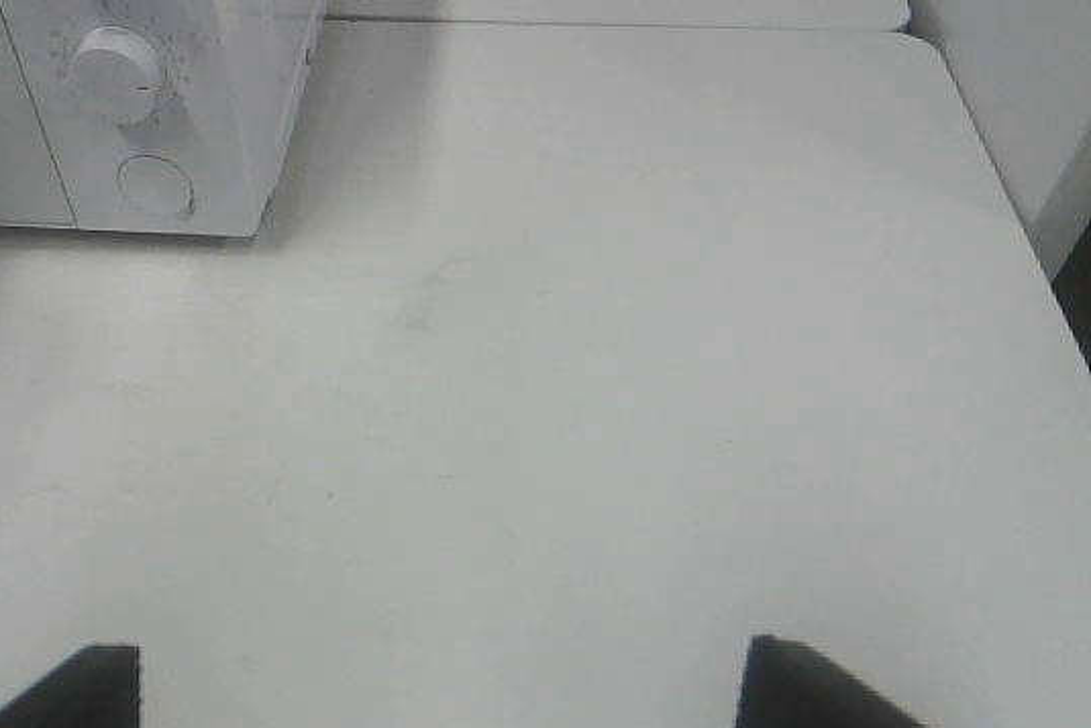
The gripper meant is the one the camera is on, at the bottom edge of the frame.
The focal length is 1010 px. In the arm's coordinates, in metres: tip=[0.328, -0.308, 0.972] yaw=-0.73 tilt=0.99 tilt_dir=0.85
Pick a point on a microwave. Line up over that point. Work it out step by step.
Microwave: pixel (225, 84)
Where the gripper would land: below the image
Gap right in the image: about -0.088 m
Gap up in the image: about 0.353 m
Image right, in the arm's axes = (cos(yaw), sin(yaw)) = (cos(-0.73), sin(-0.73)) = (0.745, -0.667)
Image up, in the arm's axes = (-sin(yaw), cos(yaw)) = (0.667, 0.745)
Move = gap right * image right + gap up * image up = -0.088 * (0.745, -0.667) + 0.353 * (0.667, 0.745) = (0.170, 0.322) m
Target = tip + move = (0.328, -0.308) + (0.170, 0.322) = (0.498, 0.014) m
Length of the move = sqrt(0.170^2 + 0.322^2) = 0.364 m
Lined up before moving (within 0.02 m)? 0.364 >= 0.02, so no
